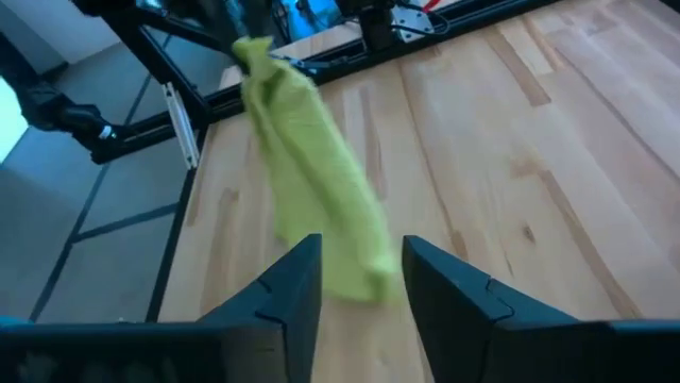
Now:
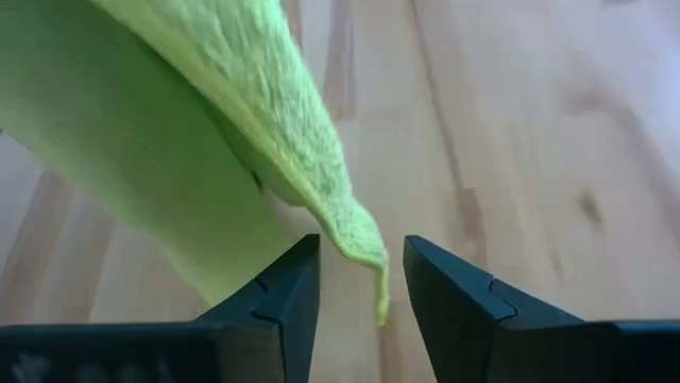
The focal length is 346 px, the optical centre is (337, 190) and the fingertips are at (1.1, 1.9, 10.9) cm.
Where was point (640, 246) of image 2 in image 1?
[558, 253]
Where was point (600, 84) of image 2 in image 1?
[533, 157]
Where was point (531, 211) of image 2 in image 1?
[494, 239]
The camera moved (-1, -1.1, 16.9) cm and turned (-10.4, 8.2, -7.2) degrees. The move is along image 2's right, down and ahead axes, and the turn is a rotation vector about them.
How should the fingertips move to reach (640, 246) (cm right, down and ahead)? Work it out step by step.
Match in image 1: (558, 253)
Lens distortion: small
With the camera's turn undone = (558, 253) rotated by (10.4, -8.2, 7.2) degrees = (485, 209)
Parallax in x = 485 - 640 = -155 px
Pixels from centre = 485 - 337 = 148 px
Depth = (focal length * move right - pixels from centre * move ahead) / parallax = (346 * (-1) - 148 * 16.9) / (-155) = (-346 - 2501.2) / (-155) = -2847.2 / (-155) = 18.4 cm
Right of the camera: about 16.3 cm
Down from the camera: about 3.0 cm
Offset = (right, down, depth) - fingertips = (16.3, 3.0, 18.4) - (1.1, 1.9, 10.9) = (15.2, 1.1, 7.5) cm
Would closing now pinch that exact spot? no
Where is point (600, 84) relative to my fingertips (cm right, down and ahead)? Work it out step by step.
Match in image 1: (533, 157)
Lens distortion: small
With the camera's turn undone = (533, 157) rotated by (10.4, -8.2, 7.2) degrees = (483, 118)
Parallax in x = 483 - 600 = -117 px
Pixels from centre = 483 - 337 = 146 px
Depth = (focal length * move right - pixels from centre * move ahead) / parallax = (346 * (-1) - 146 * 16.9) / (-117) = (-346 - 2467.4) / (-117) = -2813.4 / (-117) = 24.0 cm
Right of the camera: about 18.5 cm
Down from the camera: about -7.5 cm
Offset = (right, down, depth) - fingertips = (18.5, -7.5, 24.0) - (1.1, 1.9, 10.9) = (17.4, -9.4, 13.1) cm
Would closing now pinch that exact spot? no
